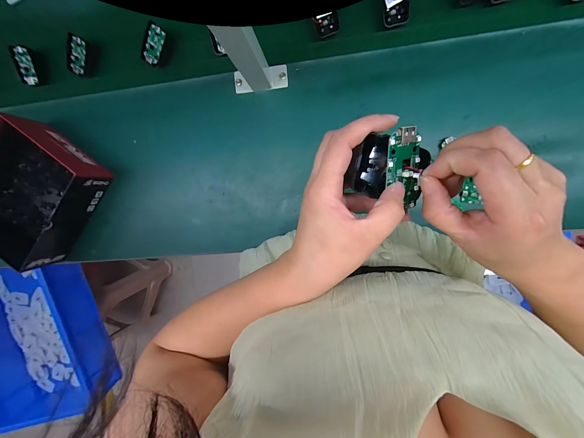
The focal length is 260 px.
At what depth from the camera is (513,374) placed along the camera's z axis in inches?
5.14

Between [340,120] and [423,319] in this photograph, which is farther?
[340,120]

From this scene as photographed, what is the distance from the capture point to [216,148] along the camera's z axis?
0.515m

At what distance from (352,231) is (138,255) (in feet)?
1.777

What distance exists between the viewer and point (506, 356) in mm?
135

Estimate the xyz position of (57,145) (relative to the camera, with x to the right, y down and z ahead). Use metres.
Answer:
(-0.457, -0.143, 0.506)

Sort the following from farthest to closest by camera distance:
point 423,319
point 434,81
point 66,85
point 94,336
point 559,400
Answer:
point 94,336 > point 66,85 > point 434,81 > point 423,319 > point 559,400

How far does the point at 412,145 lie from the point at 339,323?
0.138 m

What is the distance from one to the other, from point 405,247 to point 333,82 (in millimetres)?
344

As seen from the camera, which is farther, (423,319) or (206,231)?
(206,231)

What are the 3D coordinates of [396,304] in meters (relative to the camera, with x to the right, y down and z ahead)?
(0.070, 0.057, 0.173)

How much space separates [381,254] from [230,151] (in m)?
0.356

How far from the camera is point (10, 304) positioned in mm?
976

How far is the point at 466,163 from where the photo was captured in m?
0.157

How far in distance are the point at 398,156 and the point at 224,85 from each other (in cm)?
42.8

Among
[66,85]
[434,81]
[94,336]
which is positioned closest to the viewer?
[434,81]

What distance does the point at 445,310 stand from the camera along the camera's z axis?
16.4 centimetres

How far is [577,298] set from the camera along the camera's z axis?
0.180 metres

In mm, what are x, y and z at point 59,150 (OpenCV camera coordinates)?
(-443, -131, 495)

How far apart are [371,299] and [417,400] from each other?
6.4 centimetres

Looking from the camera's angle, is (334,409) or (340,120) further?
(340,120)

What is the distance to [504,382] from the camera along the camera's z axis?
0.130 meters

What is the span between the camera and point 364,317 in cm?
16.7
